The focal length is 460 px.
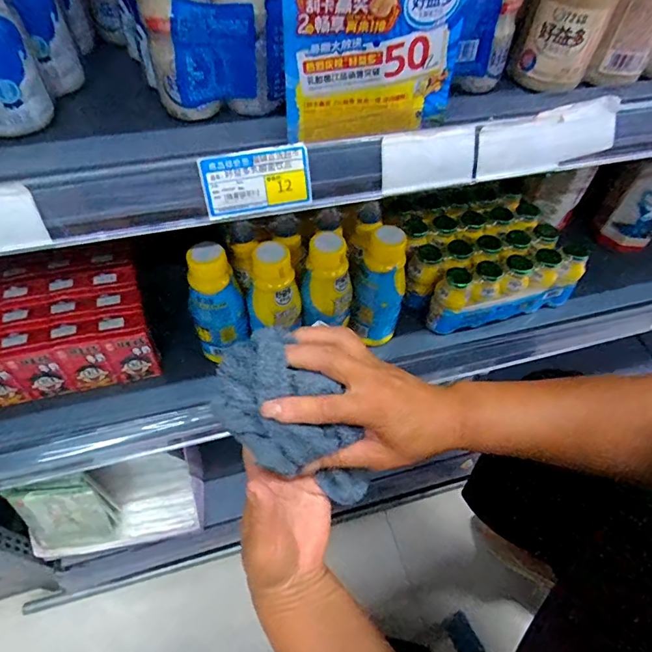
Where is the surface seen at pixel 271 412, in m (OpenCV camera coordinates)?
(-0.039, 0.061, 0.324)

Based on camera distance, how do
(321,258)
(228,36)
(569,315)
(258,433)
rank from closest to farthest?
(228,36) < (258,433) < (321,258) < (569,315)

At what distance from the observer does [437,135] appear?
0.333m

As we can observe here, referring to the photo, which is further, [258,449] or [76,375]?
[76,375]

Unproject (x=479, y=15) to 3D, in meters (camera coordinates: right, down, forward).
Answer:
(0.105, -0.212, 0.314)

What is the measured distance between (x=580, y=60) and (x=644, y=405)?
0.909ft

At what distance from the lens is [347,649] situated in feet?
1.179

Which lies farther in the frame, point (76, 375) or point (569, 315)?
point (569, 315)

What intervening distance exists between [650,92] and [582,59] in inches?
2.69

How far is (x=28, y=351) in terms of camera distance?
0.492 m

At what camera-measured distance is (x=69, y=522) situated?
2.186 ft

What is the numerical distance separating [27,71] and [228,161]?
0.429 feet

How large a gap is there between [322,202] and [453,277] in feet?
0.942

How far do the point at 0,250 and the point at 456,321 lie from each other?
1.669 ft

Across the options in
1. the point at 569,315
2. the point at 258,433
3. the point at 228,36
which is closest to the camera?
the point at 228,36

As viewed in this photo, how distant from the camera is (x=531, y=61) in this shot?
13.90 inches

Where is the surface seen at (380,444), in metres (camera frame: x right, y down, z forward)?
(0.043, 0.093, 0.363)

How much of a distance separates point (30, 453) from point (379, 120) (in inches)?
21.64

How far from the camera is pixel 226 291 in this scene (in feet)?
1.665

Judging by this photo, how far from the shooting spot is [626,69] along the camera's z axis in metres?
0.362

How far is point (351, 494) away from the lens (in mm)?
389

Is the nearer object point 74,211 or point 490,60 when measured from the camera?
point 74,211

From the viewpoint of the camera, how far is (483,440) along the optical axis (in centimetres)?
38.3
